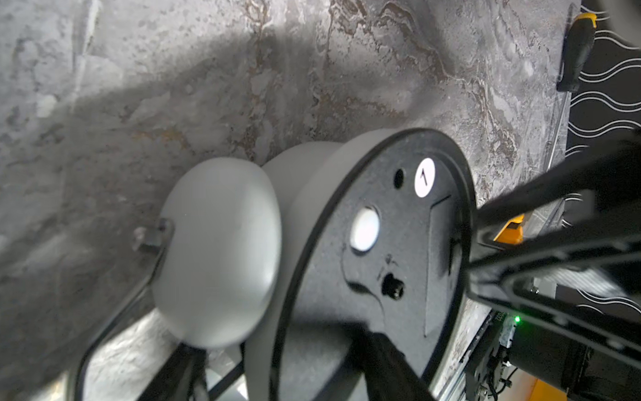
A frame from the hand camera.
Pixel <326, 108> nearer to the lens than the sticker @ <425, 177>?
Nope.

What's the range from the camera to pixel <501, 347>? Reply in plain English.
Its depth is about 0.398 meters.

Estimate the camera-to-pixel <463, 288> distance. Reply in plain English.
About 0.153 meters.

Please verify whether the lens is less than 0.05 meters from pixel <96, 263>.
Nope.

